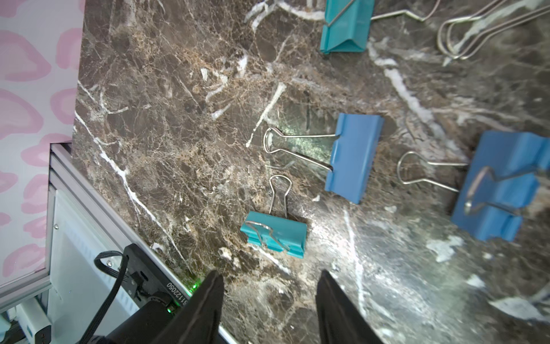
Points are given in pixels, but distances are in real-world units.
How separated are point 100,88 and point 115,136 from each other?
0.189 ft

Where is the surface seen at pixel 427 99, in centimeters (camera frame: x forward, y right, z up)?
(11.2, 9.3, 3.9)

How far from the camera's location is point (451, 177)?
11.3 centimetres

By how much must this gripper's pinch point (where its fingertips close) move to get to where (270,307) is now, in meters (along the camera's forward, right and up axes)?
(0.088, 0.002, -0.071)

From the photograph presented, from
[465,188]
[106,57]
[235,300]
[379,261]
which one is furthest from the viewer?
[106,57]

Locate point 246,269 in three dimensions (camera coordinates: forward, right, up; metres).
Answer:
(0.188, -0.021, -0.090)

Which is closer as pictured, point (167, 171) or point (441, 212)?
point (441, 212)

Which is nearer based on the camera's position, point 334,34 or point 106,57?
point 334,34

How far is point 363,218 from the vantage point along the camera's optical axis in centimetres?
13.7

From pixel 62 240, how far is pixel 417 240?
51.8 cm

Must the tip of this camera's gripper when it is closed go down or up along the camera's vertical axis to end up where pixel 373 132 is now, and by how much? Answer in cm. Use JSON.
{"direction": "up", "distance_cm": 7.1}

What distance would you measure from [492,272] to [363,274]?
7.0 cm

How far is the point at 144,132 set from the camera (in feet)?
0.714

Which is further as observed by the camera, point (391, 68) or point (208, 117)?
point (208, 117)

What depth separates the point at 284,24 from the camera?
138 mm

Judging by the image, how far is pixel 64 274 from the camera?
1.193 feet

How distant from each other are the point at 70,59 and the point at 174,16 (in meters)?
0.221

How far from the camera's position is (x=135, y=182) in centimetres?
23.8

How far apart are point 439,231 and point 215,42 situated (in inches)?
8.22

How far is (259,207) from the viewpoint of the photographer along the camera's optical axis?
6.74 inches

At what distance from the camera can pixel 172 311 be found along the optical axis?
0.223 metres

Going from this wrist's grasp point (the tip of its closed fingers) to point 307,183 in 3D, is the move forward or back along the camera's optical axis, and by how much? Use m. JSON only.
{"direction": "forward", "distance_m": 0.055}

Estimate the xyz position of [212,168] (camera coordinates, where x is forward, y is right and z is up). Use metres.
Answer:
(0.186, -0.054, 0.003)

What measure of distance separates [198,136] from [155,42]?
0.098m

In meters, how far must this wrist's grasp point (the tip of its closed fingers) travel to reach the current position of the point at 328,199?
0.074

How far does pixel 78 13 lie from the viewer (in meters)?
0.253

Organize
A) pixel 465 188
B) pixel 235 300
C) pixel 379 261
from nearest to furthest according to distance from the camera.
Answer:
pixel 465 188, pixel 379 261, pixel 235 300
